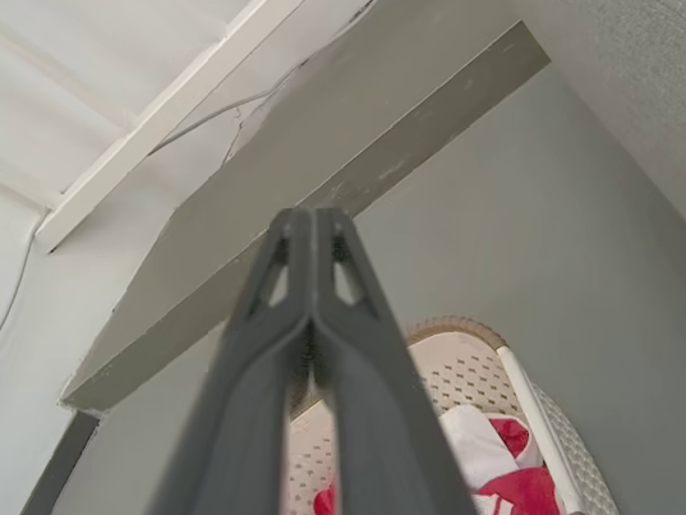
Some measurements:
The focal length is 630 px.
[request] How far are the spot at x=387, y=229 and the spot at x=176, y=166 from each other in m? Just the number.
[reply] 0.480
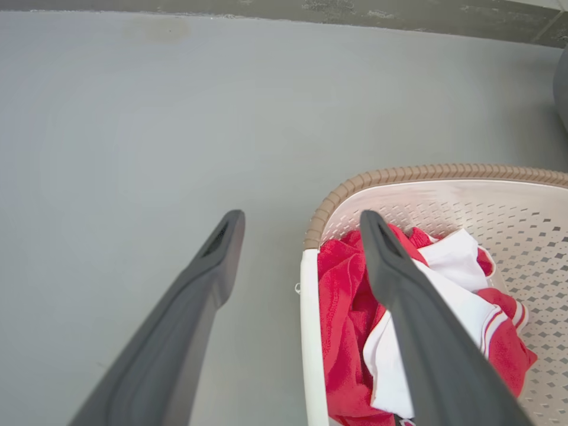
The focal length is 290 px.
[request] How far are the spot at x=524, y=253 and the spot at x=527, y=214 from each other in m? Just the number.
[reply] 0.046
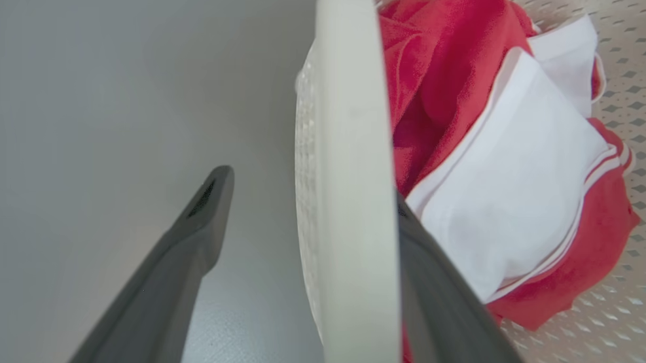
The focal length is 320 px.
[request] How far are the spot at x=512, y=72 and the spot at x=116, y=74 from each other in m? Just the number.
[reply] 0.198
